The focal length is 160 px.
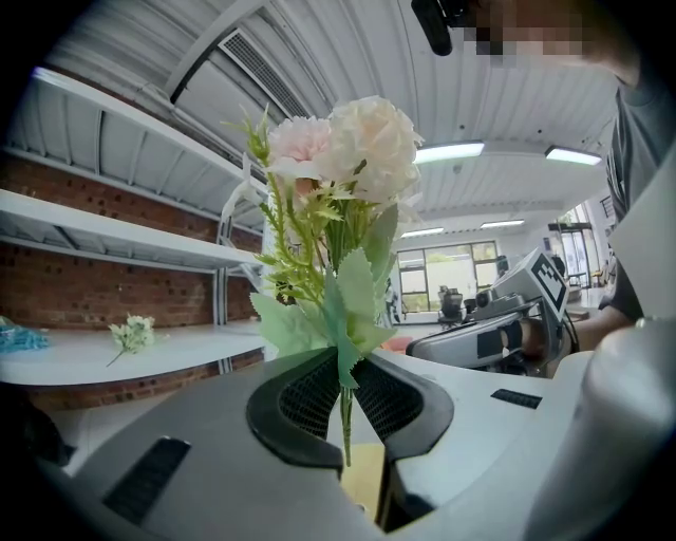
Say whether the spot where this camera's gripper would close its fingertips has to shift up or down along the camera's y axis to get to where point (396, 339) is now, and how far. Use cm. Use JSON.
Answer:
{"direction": "down", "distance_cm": 85.8}

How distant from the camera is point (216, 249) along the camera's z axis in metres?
0.557

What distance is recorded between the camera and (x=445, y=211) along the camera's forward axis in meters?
3.125

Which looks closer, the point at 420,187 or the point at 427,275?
the point at 420,187

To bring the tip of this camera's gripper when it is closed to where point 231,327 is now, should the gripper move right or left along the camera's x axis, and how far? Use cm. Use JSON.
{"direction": "left", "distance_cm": 76.6}

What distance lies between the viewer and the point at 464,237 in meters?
4.630

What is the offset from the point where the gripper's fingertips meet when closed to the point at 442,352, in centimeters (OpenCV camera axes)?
(6.9, 1.0, -0.7)

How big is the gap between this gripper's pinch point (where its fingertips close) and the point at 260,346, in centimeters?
80.8

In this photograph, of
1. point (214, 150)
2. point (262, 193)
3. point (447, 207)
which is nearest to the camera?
point (262, 193)

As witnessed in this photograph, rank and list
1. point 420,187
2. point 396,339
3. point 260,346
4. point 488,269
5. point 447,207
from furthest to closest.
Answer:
point 488,269 > point 447,207 > point 420,187 > point 396,339 > point 260,346

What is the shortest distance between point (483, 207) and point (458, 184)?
1304mm

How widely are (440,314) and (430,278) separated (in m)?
1.441

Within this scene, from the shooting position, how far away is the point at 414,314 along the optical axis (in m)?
5.006

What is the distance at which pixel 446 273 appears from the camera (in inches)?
191.65

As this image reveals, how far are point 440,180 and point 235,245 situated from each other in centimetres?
302.9

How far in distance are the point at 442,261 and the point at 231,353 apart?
19.461ft

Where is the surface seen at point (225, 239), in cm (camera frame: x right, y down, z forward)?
(-92.8, -24.4, 110.1)

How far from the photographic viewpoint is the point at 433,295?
4952mm

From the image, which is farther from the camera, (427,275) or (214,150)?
(427,275)

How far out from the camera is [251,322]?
1127 mm

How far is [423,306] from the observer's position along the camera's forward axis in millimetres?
5058

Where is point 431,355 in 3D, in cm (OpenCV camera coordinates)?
(7.0, 6.7, 10.6)

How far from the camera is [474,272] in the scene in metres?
4.496

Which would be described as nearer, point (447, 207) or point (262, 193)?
point (262, 193)

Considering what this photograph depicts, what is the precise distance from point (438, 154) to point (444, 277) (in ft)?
15.181

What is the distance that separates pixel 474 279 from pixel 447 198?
11.272 ft

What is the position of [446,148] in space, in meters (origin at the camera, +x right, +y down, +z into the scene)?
(1.004, -1.170, 1.151)
